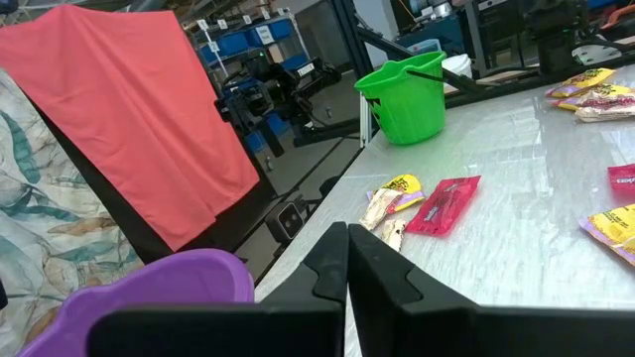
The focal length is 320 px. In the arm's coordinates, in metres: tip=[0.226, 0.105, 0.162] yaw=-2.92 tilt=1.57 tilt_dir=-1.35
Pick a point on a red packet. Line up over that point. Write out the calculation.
Red packet: pixel (433, 221)
Going straight down, the gripper lands: below the image
Error right in the image ~ 0.058 m
Error up in the image ~ 0.232 m
Image right, in the arm's axes = (cos(yaw), sin(yaw)) = (cos(-2.92), sin(-2.92)) = (-0.976, -0.220)
Image up, in the arm's axes = (-sin(yaw), cos(yaw)) = (0.220, -0.976)
Move = error right * image right + error up * image up = 0.058 * (-0.976, -0.220) + 0.232 * (0.220, -0.976) = (-0.006, -0.239) m
Goal = tip + move = (0.226, 0.105) + (-0.006, -0.239) = (0.220, -0.134) m
Distance to move = sqrt((-0.006)**2 + (-0.239)**2) = 0.239 m
Lined up before moving (within 0.02 m)? 0.239 >= 0.02, so no
